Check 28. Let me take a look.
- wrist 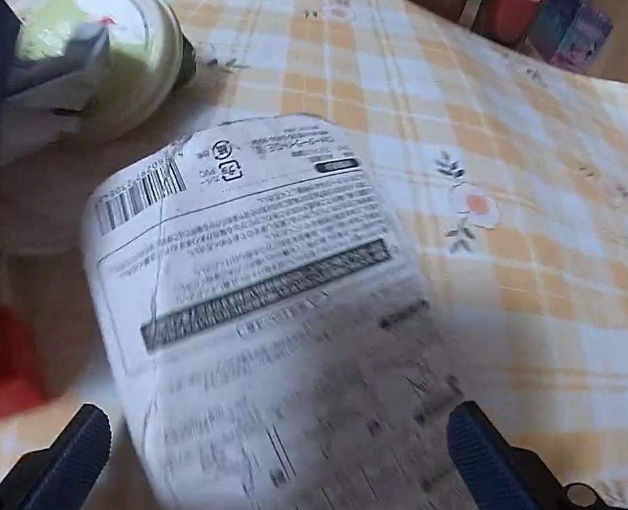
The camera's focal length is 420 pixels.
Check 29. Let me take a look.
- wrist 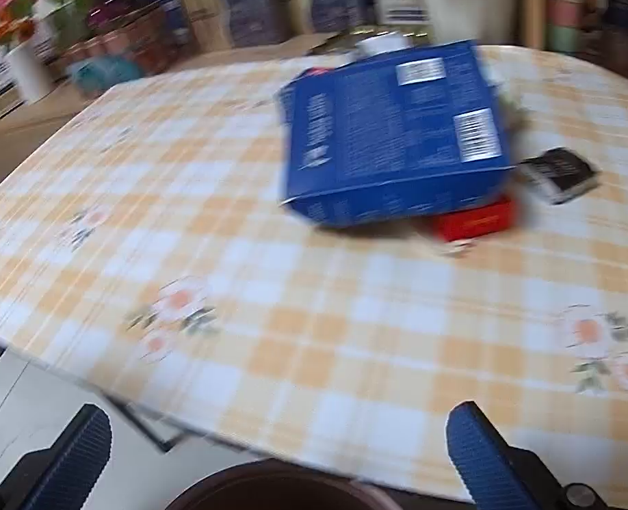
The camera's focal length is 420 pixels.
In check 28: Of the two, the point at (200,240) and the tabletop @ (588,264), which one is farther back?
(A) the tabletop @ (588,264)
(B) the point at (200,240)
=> (A) the tabletop @ (588,264)
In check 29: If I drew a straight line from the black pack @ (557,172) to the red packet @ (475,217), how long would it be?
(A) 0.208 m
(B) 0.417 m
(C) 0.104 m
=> (C) 0.104 m
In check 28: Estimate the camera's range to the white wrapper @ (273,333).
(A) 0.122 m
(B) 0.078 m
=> (A) 0.122 m
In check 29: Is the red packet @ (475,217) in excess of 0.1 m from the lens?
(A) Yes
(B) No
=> (A) Yes
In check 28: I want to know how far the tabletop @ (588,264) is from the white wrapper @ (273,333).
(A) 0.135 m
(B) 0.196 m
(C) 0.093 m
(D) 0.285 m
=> (B) 0.196 m
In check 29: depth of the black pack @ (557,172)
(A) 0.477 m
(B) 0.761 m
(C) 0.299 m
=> (C) 0.299 m
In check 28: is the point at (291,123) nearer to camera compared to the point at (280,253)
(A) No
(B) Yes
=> (A) No
